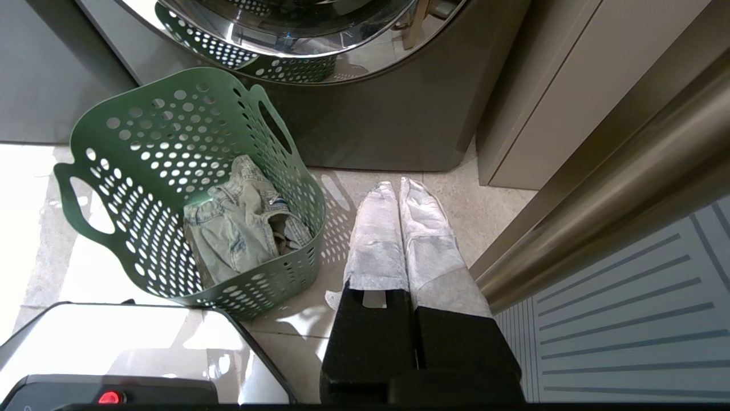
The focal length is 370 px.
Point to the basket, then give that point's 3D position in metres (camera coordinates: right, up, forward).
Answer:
[143, 143], at (-0.416, 0.113, 0.681)

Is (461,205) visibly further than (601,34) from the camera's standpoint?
Yes

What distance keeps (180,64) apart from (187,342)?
1.464 feet

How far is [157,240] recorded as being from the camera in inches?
25.22

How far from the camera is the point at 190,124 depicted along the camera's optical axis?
0.698 meters

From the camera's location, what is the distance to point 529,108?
0.627m

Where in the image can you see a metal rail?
[599,198]

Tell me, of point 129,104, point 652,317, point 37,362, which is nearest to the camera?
point 652,317

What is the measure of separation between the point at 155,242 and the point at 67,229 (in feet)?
1.217

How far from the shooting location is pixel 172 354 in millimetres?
484

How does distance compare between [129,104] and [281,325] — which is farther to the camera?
[281,325]

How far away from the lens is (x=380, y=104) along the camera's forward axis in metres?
0.653

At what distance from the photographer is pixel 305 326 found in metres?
0.740

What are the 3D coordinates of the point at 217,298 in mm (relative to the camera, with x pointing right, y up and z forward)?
(-222, -137, 542)

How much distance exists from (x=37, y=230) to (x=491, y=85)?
3.317 feet

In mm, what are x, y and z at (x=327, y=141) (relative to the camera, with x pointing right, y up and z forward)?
(-85, 131, 769)

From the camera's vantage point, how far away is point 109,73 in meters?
0.721

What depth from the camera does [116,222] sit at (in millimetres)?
536

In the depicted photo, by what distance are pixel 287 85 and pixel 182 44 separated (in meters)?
0.164
